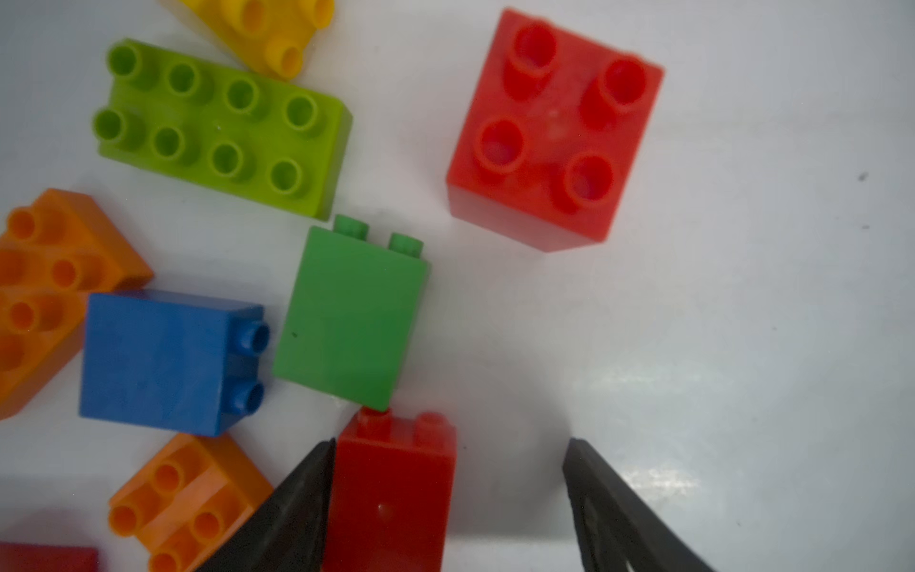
For the TCP to aim directly at the blue brick seen at <158, 362>, the required in-plane correction is 0.08 m to the left and 0.03 m up.
To bring the tool in line with the green brick seen at <352, 316>, nudge it left.
To be aimed dead at the red square brick seen at <550, 134>, I should move in my camera view up.
Relative to the end effector, the lime long brick seen at <223, 129> falls on the left.
Seen from the wrist camera, the green brick seen at <352, 316> sits off the gripper axis vertically, at 0.04 m up.
To be in line with the red square brick seen at <550, 134>, the fingertips should slide 0.02 m to the right.
